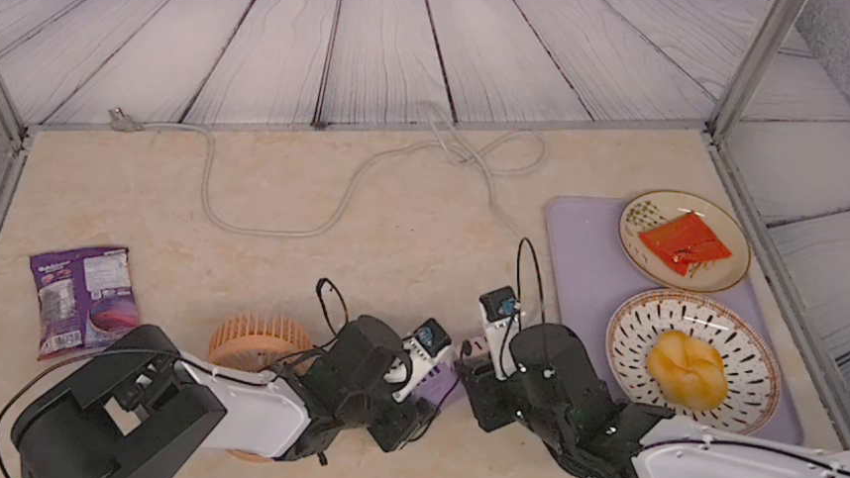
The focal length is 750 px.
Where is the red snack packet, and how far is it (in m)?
(685, 241), 1.052 m
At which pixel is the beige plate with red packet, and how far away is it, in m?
(683, 238), 1.064 m
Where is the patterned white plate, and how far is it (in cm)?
(650, 315), 98.3 cm
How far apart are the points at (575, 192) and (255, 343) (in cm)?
57.4
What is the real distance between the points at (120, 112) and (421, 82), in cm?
49.9
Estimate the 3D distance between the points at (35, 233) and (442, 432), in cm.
65.1
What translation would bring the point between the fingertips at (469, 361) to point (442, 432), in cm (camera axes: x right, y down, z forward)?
-3.0, 9.0, 1.4
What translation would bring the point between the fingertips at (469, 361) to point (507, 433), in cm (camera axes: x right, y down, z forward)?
4.8, 8.9, 0.8
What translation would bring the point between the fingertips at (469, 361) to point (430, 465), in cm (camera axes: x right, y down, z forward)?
-4.9, 11.7, -1.9
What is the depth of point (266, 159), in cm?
120.4
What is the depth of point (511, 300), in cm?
77.7
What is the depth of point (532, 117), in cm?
124.9
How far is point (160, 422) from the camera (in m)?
0.50
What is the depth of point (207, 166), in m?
1.18
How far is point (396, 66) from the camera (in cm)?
117.7
